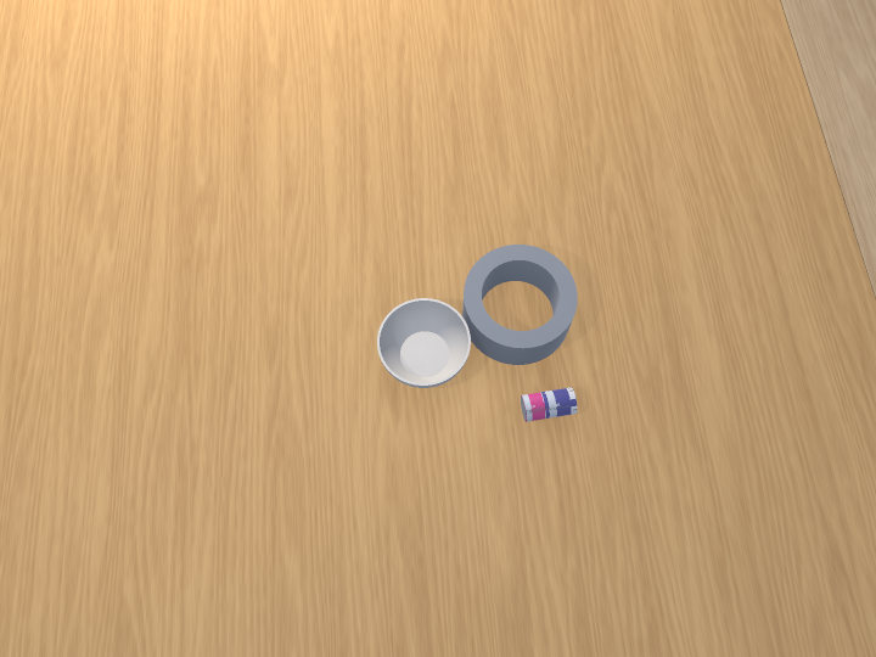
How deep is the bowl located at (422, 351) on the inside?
About 1.4 inches
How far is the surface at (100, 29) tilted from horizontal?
About 0 degrees
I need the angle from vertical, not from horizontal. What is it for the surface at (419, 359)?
About 90 degrees
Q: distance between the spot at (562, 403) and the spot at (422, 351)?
About 5.9 inches
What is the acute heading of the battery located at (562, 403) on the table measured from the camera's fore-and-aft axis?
About 81 degrees
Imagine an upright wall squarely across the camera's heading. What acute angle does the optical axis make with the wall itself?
About 22 degrees
